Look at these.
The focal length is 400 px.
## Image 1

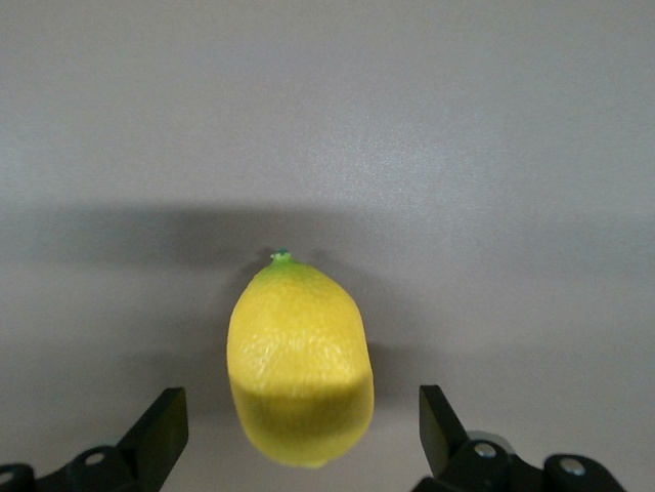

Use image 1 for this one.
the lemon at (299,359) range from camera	14.8 cm.
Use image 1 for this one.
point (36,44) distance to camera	18.4 cm.
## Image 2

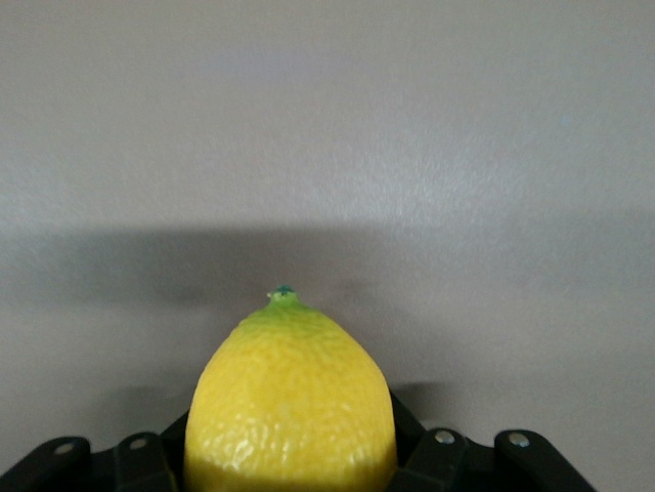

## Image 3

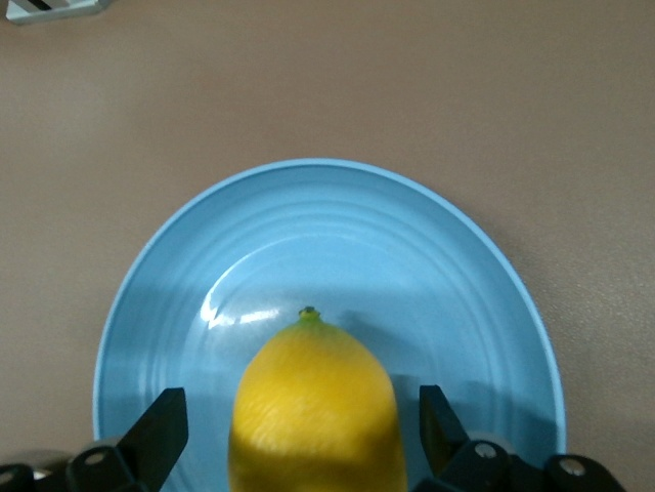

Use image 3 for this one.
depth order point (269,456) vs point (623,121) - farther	Point (623,121).
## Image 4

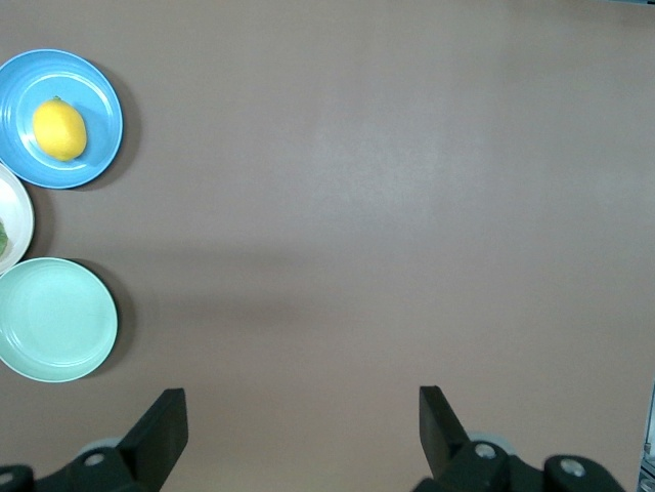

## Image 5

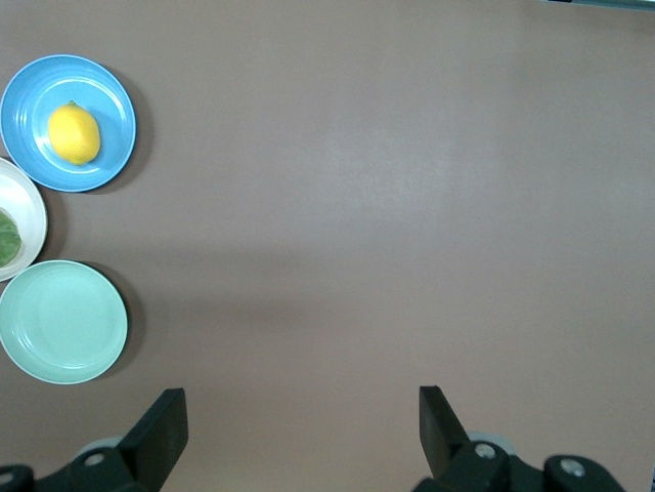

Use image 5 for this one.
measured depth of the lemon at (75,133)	54.7 cm.
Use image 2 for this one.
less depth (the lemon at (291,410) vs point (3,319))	The lemon at (291,410).
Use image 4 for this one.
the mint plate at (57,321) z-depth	62.9 cm.
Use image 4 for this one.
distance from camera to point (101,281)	63.1 cm.
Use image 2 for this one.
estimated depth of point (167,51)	14.8 cm.
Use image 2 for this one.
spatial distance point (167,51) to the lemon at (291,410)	13.5 cm.
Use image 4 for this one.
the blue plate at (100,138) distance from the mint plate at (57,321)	29.8 cm.
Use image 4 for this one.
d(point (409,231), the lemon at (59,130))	52.7 cm.
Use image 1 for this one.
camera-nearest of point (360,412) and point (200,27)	Point (360,412).
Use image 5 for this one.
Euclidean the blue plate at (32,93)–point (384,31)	54.2 cm.
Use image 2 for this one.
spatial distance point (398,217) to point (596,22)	10.4 cm.
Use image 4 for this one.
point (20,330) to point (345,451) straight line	56.8 cm.
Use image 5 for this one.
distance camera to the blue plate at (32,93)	59.1 cm.
